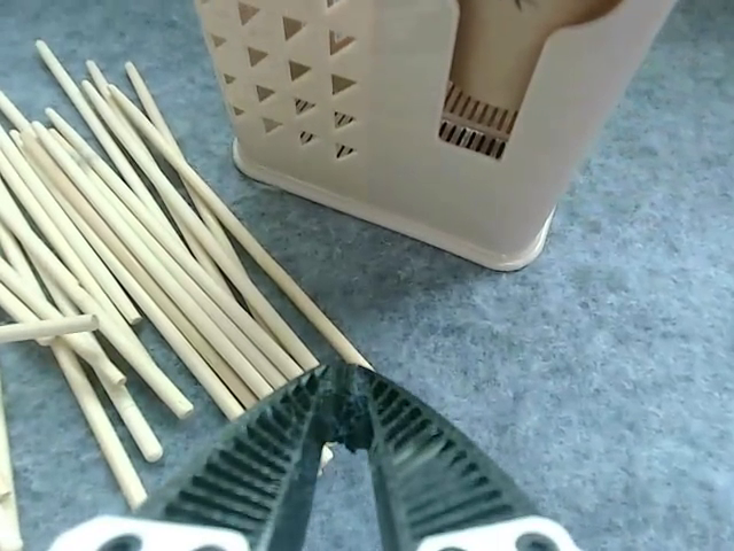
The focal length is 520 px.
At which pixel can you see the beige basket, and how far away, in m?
(379,103), 0.169 m

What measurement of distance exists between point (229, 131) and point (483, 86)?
0.138m

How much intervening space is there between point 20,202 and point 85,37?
0.112 metres

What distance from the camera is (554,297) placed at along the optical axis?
20.8cm

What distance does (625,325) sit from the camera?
0.204 m

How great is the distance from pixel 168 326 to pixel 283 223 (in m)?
0.063

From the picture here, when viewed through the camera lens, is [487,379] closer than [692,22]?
Yes

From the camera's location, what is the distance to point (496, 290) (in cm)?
20.9

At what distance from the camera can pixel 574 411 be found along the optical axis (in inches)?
7.27

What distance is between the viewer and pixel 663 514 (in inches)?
6.62

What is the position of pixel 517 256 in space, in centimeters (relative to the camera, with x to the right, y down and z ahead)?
(5.6, -0.8, 21.1)

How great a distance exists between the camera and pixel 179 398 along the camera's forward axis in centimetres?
17.3

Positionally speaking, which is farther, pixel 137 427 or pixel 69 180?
pixel 69 180

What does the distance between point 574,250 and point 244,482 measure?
0.577 ft

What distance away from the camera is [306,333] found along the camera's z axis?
195 millimetres

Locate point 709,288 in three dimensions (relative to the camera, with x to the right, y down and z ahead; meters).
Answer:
(0.136, 0.005, 0.214)

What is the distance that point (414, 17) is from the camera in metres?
0.139
